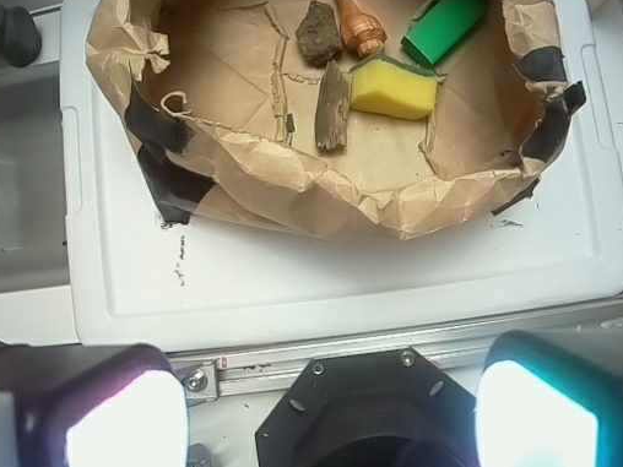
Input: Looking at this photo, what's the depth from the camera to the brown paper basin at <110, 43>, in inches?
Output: About 8.0 in
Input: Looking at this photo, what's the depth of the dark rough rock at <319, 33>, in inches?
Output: About 11.3 in
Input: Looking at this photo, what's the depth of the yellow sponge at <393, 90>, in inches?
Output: About 10.7 in
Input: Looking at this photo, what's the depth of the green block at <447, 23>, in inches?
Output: About 11.1 in
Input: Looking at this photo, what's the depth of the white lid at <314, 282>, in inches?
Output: About 11.1 in
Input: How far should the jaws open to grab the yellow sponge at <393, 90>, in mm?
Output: About 37 mm
